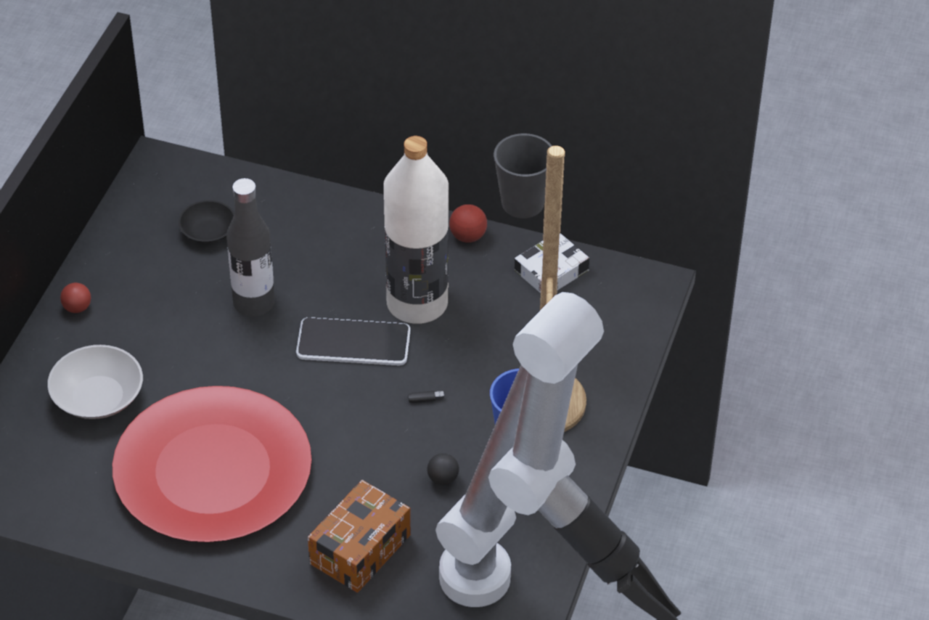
So how far away from us is the bottle near column 416, row 236 in this picture in m?
Answer:
3.27 m
I'm trying to tell which is farther from the camera, the box near column 567, row 263 or the spot at pixel column 883, row 409.
Answer:
the spot at pixel column 883, row 409
How far apart, point to point, are the ball near column 75, row 298 and the box near column 567, row 263 in m?
Answer:
0.70 m
From this vantage point, how far off is the ball near column 75, row 298 in m?
Answer:
3.38 m
Between the spot at pixel column 591, row 527 and the plate near column 211, row 463, what's closest to the camera?
Answer:
the spot at pixel column 591, row 527
Which is closest to the camera between the spot at pixel column 265, row 310 and the spot at pixel column 876, row 361?
Answer:
the spot at pixel column 265, row 310
Could you check which is nearer to the camera, the spot at pixel column 553, row 359 or the spot at pixel column 577, row 385?
Answer:
the spot at pixel column 553, row 359
